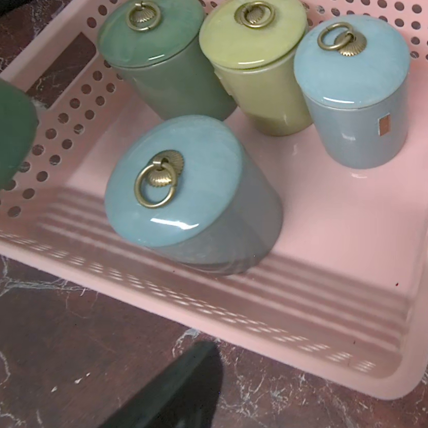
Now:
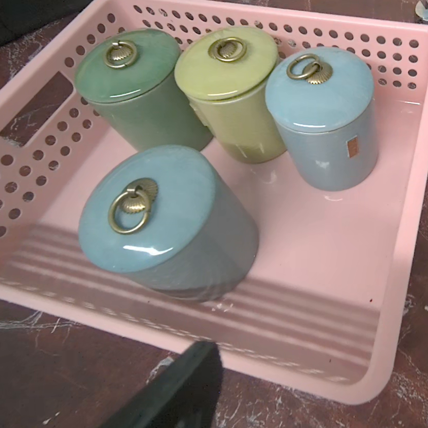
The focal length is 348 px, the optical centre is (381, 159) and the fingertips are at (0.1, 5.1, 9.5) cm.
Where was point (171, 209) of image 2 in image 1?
[197, 184]
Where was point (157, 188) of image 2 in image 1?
[183, 161]
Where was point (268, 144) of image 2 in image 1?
[294, 116]
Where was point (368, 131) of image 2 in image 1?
[400, 108]
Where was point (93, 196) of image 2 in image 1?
[118, 166]
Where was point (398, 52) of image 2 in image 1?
out of view
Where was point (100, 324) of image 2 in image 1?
[125, 297]
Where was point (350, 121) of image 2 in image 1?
[383, 97]
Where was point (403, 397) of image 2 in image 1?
out of view
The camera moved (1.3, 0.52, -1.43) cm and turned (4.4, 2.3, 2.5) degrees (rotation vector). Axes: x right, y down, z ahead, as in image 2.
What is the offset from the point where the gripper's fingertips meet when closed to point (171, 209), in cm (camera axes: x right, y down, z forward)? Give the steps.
Match in image 1: (197, 184)
Lens distortion: small, but non-square pixels can throw off triangulation
Depth by eye ~ 20.4 cm
Right of the camera ~ -12.4 cm
Down from the camera ~ 2.8 cm
Offset = (right, down, depth) - fingertips = (-12.4, 2.8, 20.4) - (0.1, 5.1, 9.5) = (-12.5, -2.3, 10.9) cm
Between the fingers? no
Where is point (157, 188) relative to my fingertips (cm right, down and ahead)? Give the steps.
Match in image 1: (183, 161)
Lens distortion: small
With the camera's turn undone = (183, 161) rotated by (-4.4, -2.3, -2.5) degrees = (164, 197)
Shift in y = 197 - 188 = 9 px, too small to triangulate
Depth by eye ~ 20.9 cm
Right of the camera = (x - centre x) * depth / focal length = (157 - 381) * 20.9 / 348 = -13.5 cm
Down from the camera = (y - centre y) * depth / focal length = (188 - 159) * 20.9 / 348 = 1.7 cm
Offset = (right, down, depth) - fingertips = (-13.5, 1.7, 20.9) - (0.1, 5.1, 9.5) = (-13.6, -3.4, 11.4) cm
Between the fingers? no
